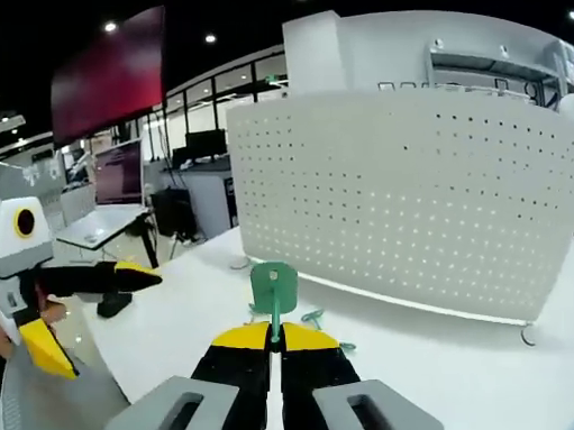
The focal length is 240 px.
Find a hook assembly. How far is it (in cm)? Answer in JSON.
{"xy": [274, 289], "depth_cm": 12.6}
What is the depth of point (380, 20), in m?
1.88
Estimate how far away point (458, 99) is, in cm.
22.9
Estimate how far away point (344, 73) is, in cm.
224.2
